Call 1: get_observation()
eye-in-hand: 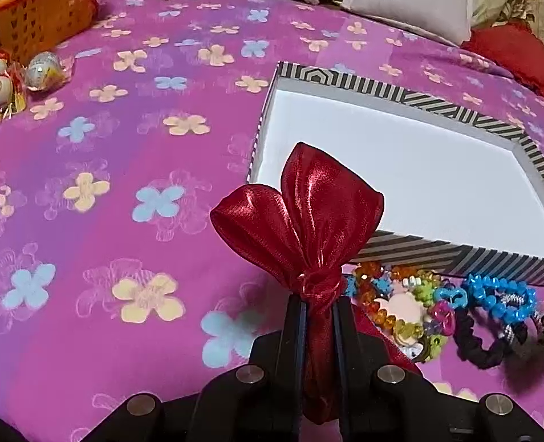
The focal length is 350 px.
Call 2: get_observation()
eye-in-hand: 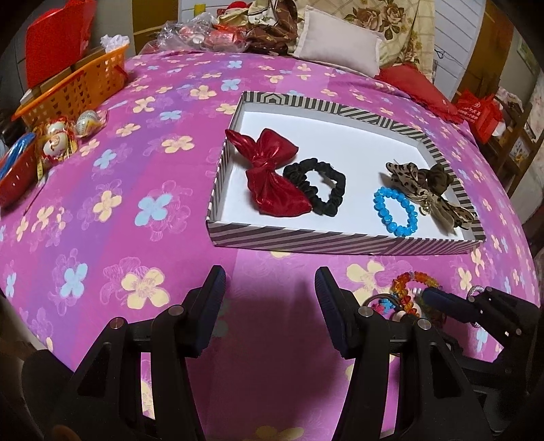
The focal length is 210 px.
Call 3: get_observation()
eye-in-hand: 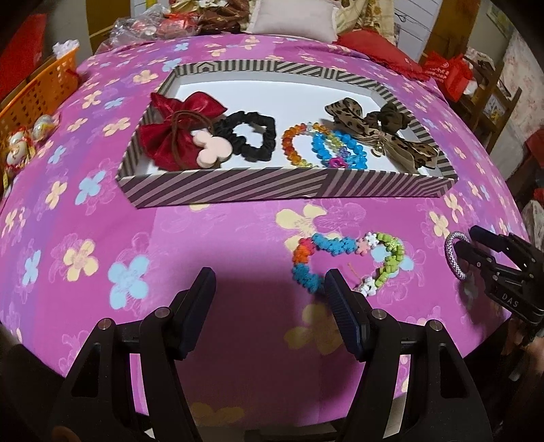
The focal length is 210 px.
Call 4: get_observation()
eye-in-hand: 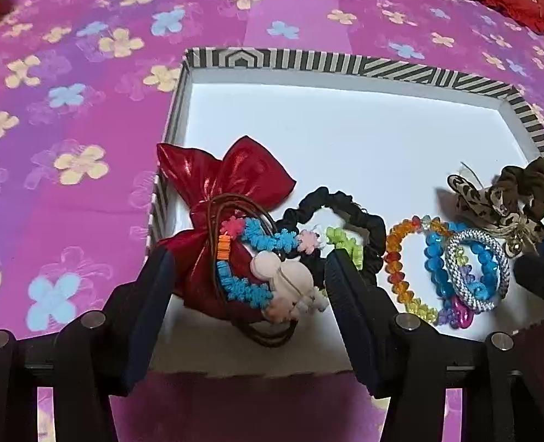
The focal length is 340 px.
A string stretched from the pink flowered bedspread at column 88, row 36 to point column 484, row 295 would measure 40.8 cm.
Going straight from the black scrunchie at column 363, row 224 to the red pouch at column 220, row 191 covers 8.4 cm.
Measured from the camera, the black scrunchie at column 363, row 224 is 19.3 cm away.
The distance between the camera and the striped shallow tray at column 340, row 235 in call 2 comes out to 14.1 cm.
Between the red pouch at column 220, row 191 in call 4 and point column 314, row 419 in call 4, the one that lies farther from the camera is the red pouch at column 220, row 191 in call 4.
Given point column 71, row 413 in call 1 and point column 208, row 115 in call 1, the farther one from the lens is point column 208, row 115 in call 1.
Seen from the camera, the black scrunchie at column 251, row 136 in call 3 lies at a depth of 19.4 cm.
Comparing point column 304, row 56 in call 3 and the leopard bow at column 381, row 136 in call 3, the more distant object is point column 304, row 56 in call 3.
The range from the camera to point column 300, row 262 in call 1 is 11.9 cm.
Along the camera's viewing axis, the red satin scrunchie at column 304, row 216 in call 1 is 12.7 cm out.
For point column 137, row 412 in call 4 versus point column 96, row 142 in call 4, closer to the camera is point column 137, row 412 in call 4.
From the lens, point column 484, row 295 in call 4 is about 17.8 cm away.
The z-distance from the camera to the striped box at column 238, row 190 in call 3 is 14.3 cm.
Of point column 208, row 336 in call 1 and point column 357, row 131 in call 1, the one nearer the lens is point column 208, row 336 in call 1.
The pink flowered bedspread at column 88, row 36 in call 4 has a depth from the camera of 27.1 cm.
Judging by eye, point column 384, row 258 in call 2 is 17.6 cm from the camera.
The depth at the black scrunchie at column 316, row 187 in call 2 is 19.7 cm.
